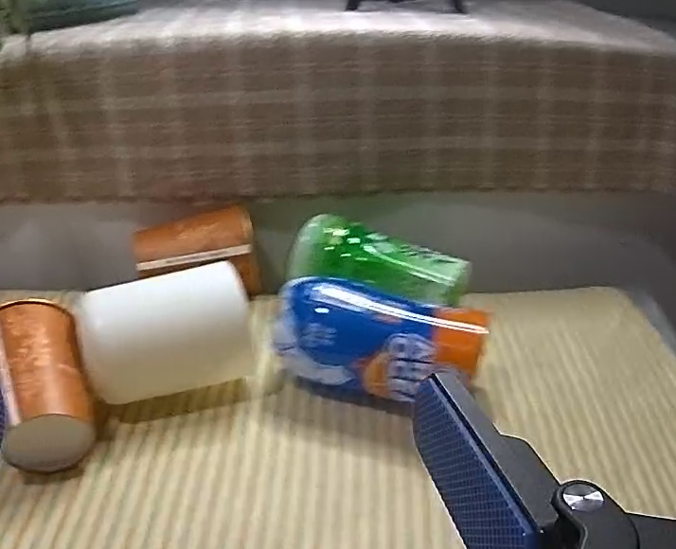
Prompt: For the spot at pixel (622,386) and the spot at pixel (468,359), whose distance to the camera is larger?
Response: Of the spot at pixel (622,386) and the spot at pixel (468,359), the one with the larger depth is the spot at pixel (622,386).

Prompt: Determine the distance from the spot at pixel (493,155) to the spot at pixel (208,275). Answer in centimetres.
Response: Measured point to point, the spot at pixel (493,155) and the spot at pixel (208,275) are 24.7cm apart.

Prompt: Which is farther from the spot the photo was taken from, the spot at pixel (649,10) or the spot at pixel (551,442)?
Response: Between the spot at pixel (649,10) and the spot at pixel (551,442), the one lying at greater depth is the spot at pixel (649,10).

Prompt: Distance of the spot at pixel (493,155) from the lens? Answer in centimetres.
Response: The spot at pixel (493,155) has a depth from the camera of 44.4cm.

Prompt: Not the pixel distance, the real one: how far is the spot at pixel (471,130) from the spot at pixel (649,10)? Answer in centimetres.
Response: As the crow flies, the spot at pixel (471,130) to the spot at pixel (649,10) is 102.7cm.

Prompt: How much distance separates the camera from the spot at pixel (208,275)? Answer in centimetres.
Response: Seen from the camera, the spot at pixel (208,275) lies at a depth of 33.2cm.

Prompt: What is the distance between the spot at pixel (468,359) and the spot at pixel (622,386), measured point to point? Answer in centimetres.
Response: The 3D distance between the spot at pixel (468,359) and the spot at pixel (622,386) comes to 14.3cm.

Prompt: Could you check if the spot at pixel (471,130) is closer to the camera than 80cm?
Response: Yes

